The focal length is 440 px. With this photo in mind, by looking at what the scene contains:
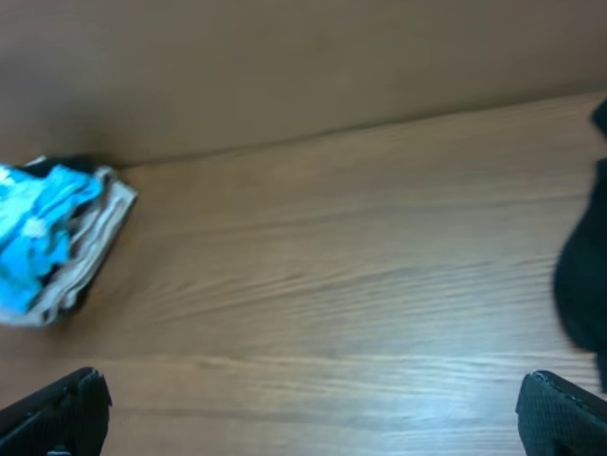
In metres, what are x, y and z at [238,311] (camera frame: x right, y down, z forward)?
(-0.097, 0.126, 0.659)

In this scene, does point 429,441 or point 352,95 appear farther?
point 352,95

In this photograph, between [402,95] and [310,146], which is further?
[310,146]

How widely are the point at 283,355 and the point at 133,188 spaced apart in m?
0.470

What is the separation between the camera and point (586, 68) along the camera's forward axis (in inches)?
23.89

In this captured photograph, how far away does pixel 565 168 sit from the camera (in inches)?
23.37

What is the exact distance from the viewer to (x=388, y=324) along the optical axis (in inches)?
22.70

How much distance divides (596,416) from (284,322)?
57.2 cm

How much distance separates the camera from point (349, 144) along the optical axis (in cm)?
73.8

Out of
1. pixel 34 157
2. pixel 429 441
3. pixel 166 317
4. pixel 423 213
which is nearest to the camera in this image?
pixel 429 441

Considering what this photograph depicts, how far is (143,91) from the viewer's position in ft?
2.200

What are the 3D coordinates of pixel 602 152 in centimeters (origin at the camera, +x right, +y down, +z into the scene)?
(40.9, -10.4, 58.7)

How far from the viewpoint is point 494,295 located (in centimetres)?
54.8

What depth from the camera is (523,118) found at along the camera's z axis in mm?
650

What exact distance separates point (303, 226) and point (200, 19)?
12.63 inches

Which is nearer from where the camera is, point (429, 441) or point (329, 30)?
point (429, 441)

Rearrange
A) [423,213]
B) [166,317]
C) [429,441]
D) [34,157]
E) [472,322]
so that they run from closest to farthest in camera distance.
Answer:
[429,441] → [472,322] → [423,213] → [166,317] → [34,157]

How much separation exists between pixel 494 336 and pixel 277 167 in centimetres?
43.6

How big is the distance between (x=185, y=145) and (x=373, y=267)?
423 mm

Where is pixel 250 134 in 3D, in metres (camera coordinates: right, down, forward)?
(-0.092, -0.163, 0.771)

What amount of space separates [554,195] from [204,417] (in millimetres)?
564

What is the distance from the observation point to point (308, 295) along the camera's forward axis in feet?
2.079

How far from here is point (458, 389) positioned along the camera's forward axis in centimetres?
51.3
